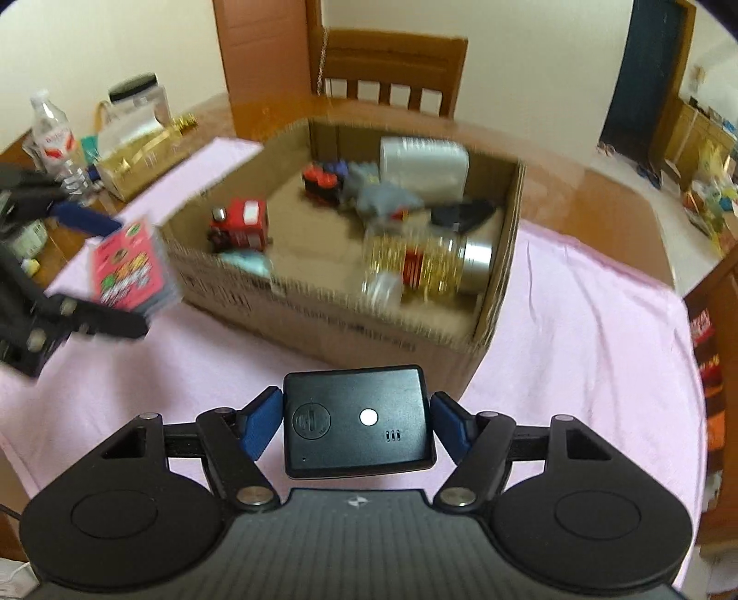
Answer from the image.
Between point column 515, row 497 and point column 124, row 111, which is further from where the shot was taken?
Between point column 124, row 111 and point column 515, row 497, the object deeper in the scene is point column 124, row 111.

So how far away from us is point column 345, row 327 in this picture in centimetres? Roughly is fine.
The camera is separated from point column 345, row 327 by 20cm.

By how much does the camera's distance to point column 299, row 47 exceed its distance to point column 409, row 372 in centimetres? Roughly is fine.
Point column 299, row 47 sits deeper in the scene than point column 409, row 372, by 142cm.

